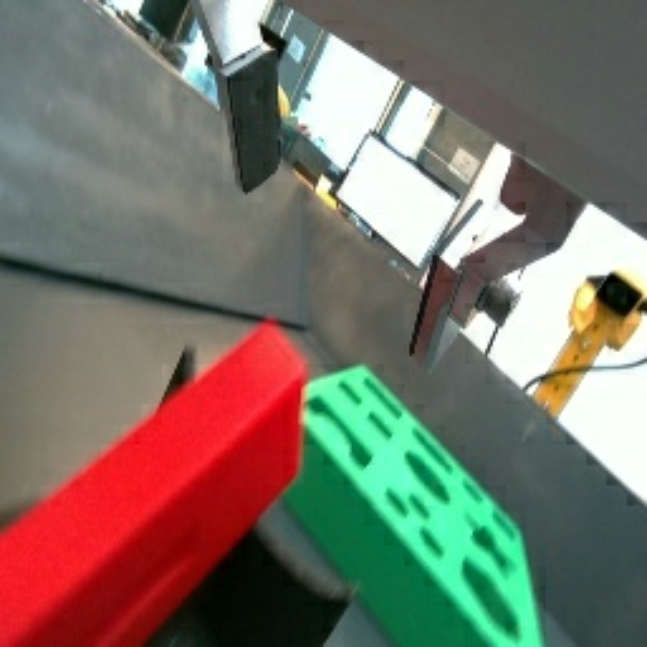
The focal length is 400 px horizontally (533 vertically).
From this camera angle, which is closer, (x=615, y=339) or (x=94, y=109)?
(x=94, y=109)

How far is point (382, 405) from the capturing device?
448mm

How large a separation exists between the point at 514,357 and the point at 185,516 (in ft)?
12.149

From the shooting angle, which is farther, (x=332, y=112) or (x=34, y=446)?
(x=332, y=112)

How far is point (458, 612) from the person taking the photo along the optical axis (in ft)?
0.829

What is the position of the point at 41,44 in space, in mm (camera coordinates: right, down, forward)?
(-229, -175, 325)

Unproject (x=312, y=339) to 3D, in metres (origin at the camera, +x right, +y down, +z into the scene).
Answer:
(-0.006, 0.020, 0.631)

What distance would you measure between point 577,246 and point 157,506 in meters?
3.842

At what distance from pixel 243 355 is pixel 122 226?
28.7 cm

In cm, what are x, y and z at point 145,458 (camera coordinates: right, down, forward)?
(-5.2, 3.1, 11.9)

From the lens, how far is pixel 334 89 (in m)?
5.045

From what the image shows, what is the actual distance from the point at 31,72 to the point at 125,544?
33.6 centimetres

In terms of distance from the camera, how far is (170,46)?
351.0cm

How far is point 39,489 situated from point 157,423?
113mm

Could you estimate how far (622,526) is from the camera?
46.0cm

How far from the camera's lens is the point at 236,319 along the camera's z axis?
19.44 inches

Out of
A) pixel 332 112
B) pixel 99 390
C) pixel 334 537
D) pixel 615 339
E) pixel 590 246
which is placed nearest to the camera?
pixel 99 390

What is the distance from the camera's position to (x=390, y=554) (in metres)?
0.270

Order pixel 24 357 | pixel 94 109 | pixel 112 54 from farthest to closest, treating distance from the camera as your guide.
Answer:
pixel 112 54
pixel 94 109
pixel 24 357

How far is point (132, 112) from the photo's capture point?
397 mm

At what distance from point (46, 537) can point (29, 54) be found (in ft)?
1.098

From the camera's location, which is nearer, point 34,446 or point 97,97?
point 34,446

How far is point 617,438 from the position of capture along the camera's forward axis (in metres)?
3.438
